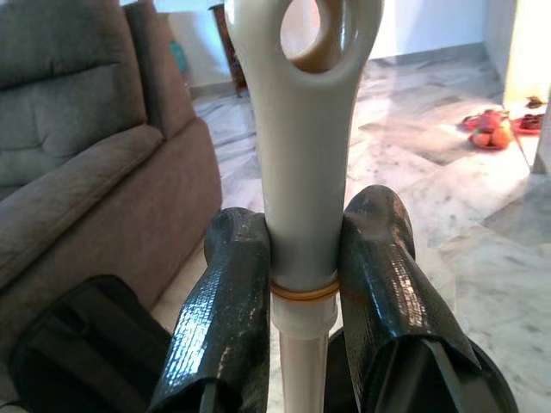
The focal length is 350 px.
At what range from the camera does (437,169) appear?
1411 millimetres

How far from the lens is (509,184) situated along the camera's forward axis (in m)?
1.24

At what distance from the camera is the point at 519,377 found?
76.8cm

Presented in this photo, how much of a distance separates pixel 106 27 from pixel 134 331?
2.480 feet

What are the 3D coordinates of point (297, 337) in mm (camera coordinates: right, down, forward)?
(6, 43, 113)

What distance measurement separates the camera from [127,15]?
981 millimetres

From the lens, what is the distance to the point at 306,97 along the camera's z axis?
0.216 ft

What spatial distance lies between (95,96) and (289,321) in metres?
1.01

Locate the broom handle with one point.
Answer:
[302,172]

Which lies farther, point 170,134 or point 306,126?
point 170,134

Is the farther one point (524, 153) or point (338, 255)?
point (524, 153)

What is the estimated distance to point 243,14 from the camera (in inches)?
2.37

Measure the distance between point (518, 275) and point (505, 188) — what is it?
16.28 inches

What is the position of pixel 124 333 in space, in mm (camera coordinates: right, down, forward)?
(-347, 291, 798)

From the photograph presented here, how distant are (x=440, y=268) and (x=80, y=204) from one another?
969 mm

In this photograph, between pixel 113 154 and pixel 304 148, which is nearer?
pixel 304 148

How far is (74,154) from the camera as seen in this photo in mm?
990

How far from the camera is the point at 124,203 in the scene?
89.0 cm
